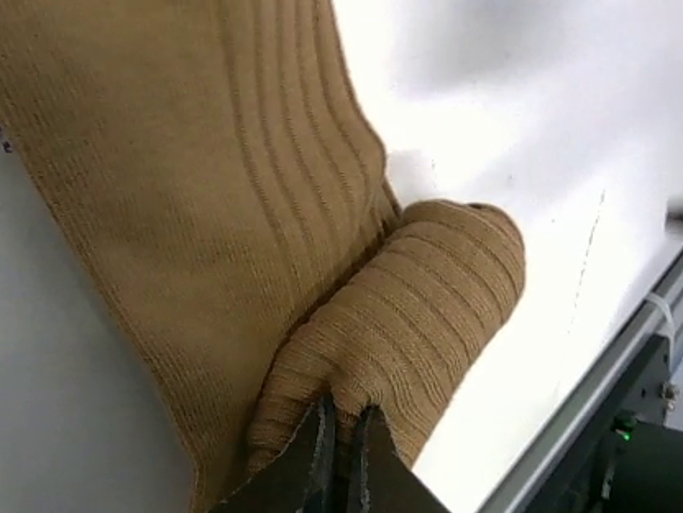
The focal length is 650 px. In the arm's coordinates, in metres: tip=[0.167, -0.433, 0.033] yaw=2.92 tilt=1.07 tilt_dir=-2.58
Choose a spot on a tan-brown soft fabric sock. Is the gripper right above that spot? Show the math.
Tan-brown soft fabric sock: at (166, 81)
Spot straight below the gripper: (282, 398)
Gap right in the image: about -0.035 m
Gap up in the image: about 0.070 m
Image right, in the arm's axes = (cos(yaw), sin(yaw)) = (cos(2.92), sin(2.92)) = (-0.976, 0.220)
Image up, in the arm's axes = (-sin(yaw), cos(yaw)) = (-0.220, -0.976)
Move = gap right * image right + gap up * image up = -0.035 * (-0.976, 0.220) + 0.070 * (-0.220, -0.976) = (0.019, -0.076) m
New position = tip + move = (0.167, -0.433) + (0.019, -0.076) = (0.186, -0.509) m
Length of the move = sqrt(0.019^2 + (-0.076)^2) = 0.078 m
Lined up (within 0.02 m)? 0.078 >= 0.02, so no
